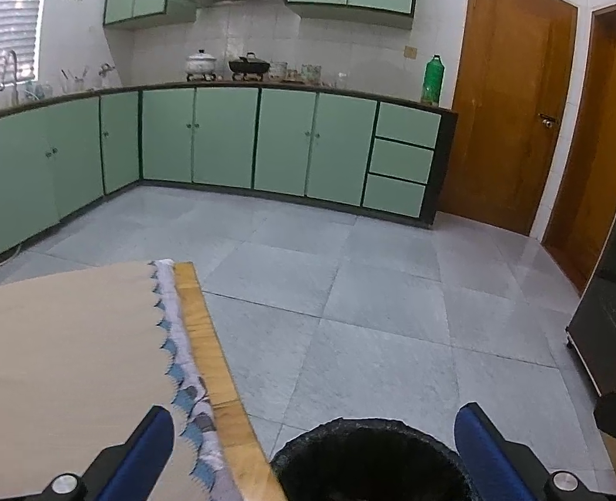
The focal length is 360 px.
From the camera's viewpoint, is pixel column 585, row 304 closer in than pixel column 115, row 155? (Y/N)
Y.
pixel column 544, row 443 further than 1.5 m from cam
(Y/N)
N.
Which sits closer to the camera, pixel column 464, row 185 or pixel column 402, row 106, in this frame?
Pixel column 402, row 106.
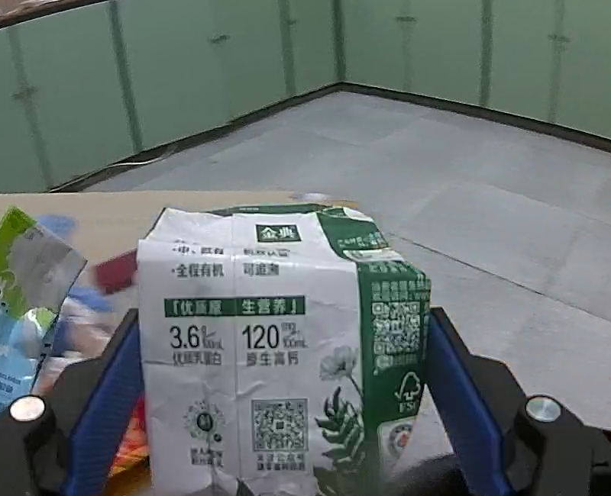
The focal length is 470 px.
From the camera's viewpoint, is pixel column 344, row 452 closer in than pixel column 484, row 477? (Y/N)
N.
pixel column 556, row 14 further than 0.89 m from cam
(Y/N)
Y.
Which sits closer to the camera, pixel column 425, row 68 or pixel column 244, row 282, in this frame?
Pixel column 244, row 282.
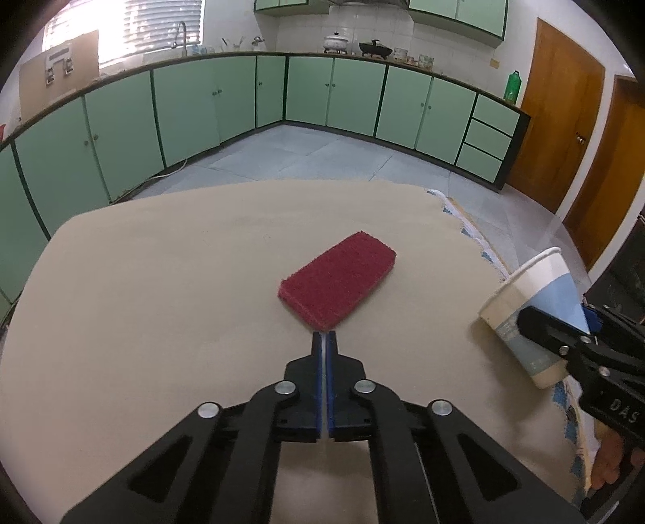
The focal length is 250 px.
From the camera's viewpoint, is pixel column 326, row 132 closer in than pixel column 336, row 325? (Y/N)
N.
pixel column 348, row 279 further than 0.065 m from cam
(Y/N)
Y.
Which sits closer to the camera, pixel column 305, row 446 or pixel column 501, row 190, in this frame?
Pixel column 305, row 446.
